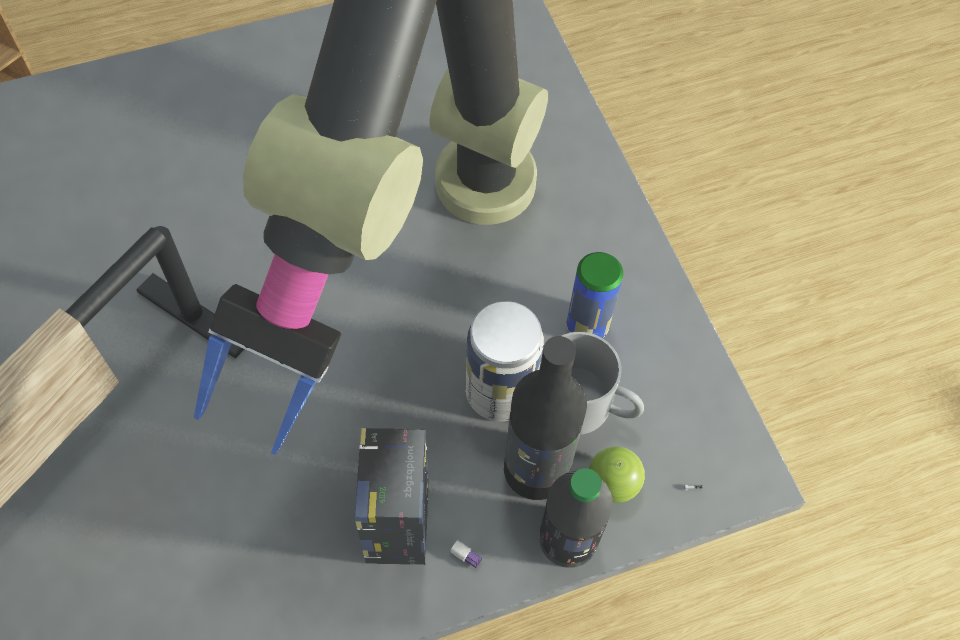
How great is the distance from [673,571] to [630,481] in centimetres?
103.2

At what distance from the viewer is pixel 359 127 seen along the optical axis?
840 mm

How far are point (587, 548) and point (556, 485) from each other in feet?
0.296

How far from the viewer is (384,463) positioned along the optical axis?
1.069 metres

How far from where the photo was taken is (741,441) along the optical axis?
1.265 metres

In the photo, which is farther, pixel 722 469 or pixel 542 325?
pixel 542 325

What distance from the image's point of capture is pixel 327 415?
4.159 ft

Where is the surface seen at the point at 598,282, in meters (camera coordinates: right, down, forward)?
(0.134, -0.042, 1.209)

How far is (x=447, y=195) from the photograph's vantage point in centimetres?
138.5

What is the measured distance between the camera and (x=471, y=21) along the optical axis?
105.3 centimetres

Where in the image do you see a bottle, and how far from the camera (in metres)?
[575, 518], 1.068 metres

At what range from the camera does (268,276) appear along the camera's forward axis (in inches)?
36.00

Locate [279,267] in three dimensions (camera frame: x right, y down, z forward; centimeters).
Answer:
(-16.9, -4.4, 90.1)

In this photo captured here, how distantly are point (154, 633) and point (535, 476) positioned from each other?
439 millimetres

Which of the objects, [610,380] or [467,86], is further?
[610,380]

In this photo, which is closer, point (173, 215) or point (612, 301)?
point (612, 301)

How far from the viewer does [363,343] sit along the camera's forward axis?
1.315 metres

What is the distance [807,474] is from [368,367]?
4.192 ft
